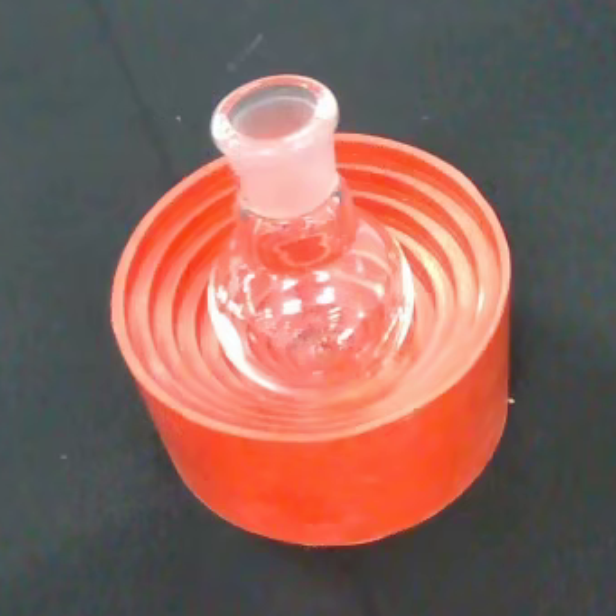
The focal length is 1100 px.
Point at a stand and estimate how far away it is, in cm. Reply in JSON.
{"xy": [326, 438], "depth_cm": 23.3}
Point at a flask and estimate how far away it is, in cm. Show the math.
Position in the image: (308, 282)
Opposite edges: (310, 80), (310, 387)
Apparent size = 387 − 80 = 307 px
Physical size ≈ 7.1 cm
Depth = focal length × physical size ÷ apparent size = 1100 × 7.1 ÷ 307 = 25.4 cm
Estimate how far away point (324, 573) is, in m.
0.268
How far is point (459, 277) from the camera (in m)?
0.260
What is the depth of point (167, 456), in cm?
29.6
